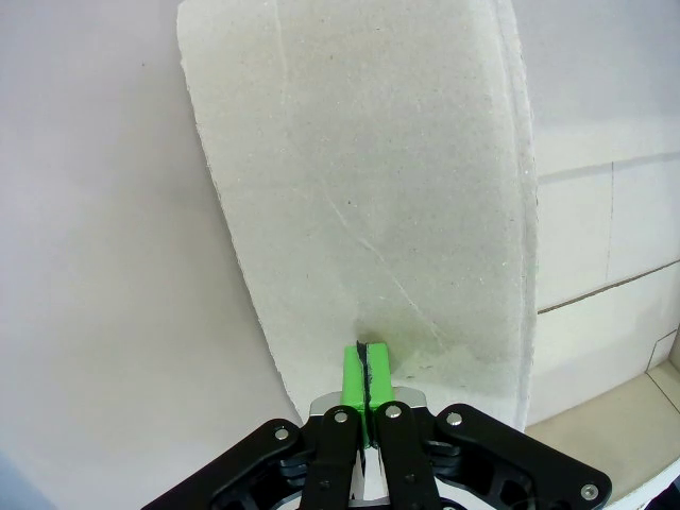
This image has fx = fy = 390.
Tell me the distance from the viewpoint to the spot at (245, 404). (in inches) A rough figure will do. 10 in
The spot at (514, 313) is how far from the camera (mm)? 137 mm
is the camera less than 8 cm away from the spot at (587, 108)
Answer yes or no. No
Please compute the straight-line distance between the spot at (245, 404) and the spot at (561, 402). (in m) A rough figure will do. 0.26 m
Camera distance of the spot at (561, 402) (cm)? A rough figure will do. 27 cm
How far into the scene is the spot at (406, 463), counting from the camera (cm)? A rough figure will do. 8 cm
